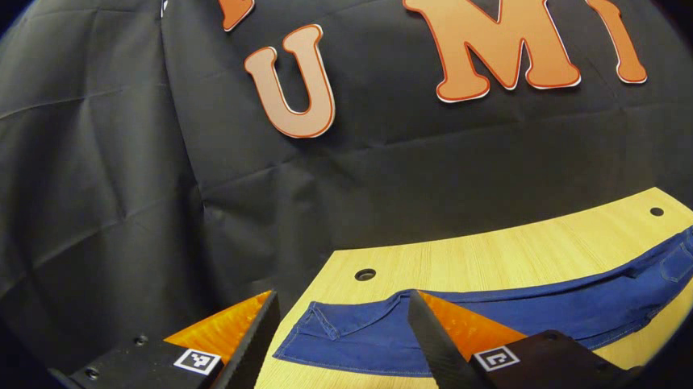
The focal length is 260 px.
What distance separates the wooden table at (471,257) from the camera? 56.9 cm
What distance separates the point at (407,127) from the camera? 57.1 cm
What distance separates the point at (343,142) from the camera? 63.1 cm
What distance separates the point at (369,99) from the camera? 56.3 cm
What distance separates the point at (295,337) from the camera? 45.4 cm
